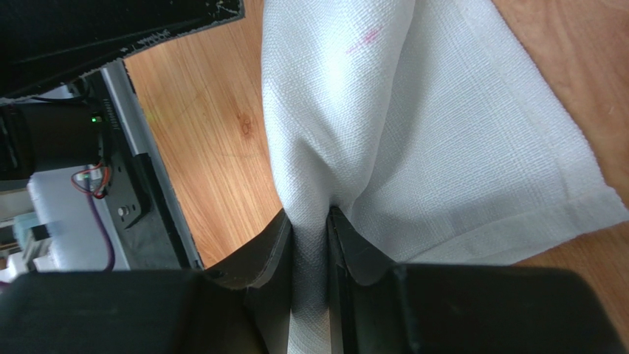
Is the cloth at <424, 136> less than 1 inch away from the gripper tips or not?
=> no
